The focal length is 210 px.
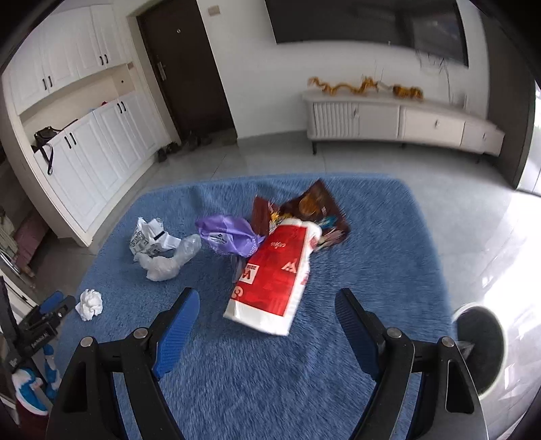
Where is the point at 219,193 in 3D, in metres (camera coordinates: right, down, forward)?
(-0.086, -0.076, 0.363)

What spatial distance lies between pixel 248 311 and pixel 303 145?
1530mm

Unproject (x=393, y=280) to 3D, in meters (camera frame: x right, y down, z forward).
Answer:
(0.136, 0.049, 0.191)

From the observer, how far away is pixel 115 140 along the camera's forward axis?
4.783ft

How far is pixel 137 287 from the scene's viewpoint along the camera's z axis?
0.26 metres

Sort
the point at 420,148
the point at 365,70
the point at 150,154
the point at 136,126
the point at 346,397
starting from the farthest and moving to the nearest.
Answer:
1. the point at 150,154
2. the point at 136,126
3. the point at 420,148
4. the point at 365,70
5. the point at 346,397

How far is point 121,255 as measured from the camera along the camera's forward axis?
0.31 metres

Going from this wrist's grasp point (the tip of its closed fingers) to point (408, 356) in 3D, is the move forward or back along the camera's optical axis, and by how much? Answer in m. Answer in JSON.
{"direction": "back", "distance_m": 0.077}

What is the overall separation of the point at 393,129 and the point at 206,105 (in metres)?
1.86

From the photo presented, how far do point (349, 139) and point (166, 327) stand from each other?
1439mm

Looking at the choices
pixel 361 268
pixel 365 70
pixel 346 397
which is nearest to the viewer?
pixel 346 397

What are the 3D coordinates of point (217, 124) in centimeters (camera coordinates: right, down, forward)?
(-55.4, -125.3, 206.4)

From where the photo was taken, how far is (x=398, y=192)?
0.28 metres

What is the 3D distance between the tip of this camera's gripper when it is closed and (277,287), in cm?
5.3

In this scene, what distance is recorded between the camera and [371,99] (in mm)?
960

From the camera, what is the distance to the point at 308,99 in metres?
1.05

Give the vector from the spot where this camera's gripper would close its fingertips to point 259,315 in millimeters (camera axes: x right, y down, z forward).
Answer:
(-8, 32, 42)

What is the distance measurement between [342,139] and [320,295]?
130.8cm

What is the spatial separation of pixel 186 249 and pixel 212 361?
0.14 meters

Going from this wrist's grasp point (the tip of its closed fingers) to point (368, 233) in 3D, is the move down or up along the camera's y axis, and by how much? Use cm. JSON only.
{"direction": "up", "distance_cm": 4.0}

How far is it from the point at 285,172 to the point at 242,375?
1.23 meters

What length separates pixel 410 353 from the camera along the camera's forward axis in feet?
0.18

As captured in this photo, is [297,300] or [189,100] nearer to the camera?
[297,300]

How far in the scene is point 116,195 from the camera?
156.5 centimetres

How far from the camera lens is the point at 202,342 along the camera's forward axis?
19.0cm

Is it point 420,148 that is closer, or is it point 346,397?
point 346,397
